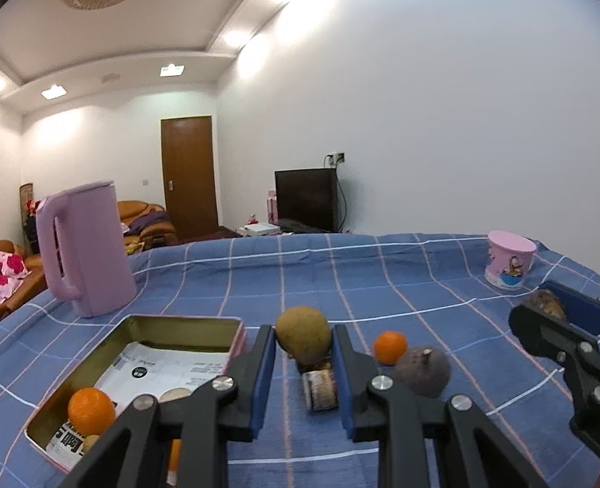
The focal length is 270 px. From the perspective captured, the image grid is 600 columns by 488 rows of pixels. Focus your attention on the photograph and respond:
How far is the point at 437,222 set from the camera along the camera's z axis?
1.206m

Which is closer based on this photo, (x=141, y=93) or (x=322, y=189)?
(x=322, y=189)

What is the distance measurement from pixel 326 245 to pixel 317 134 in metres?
1.660

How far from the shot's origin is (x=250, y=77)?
2721 mm

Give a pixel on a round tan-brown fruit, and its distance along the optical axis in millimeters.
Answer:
[304, 333], 107 millimeters

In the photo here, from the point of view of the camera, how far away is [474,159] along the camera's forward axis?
3.144 feet

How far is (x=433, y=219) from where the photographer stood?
1221mm

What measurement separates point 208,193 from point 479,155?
13.394 ft

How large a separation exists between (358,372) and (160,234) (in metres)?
3.378

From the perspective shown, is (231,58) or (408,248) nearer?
(408,248)

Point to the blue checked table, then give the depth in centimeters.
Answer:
[353,273], 44.1 centimeters

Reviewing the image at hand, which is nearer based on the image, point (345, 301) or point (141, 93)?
point (345, 301)

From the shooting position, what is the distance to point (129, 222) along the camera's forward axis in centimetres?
316.6

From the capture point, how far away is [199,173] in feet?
13.451

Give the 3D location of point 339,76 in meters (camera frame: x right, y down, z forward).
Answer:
(0.266, -1.168, 1.567)

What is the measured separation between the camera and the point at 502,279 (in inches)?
14.33

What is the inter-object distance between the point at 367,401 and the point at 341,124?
6.036 feet

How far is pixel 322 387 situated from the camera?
0.178m

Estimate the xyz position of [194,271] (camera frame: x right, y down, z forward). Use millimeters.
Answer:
(-190, 47, 450)
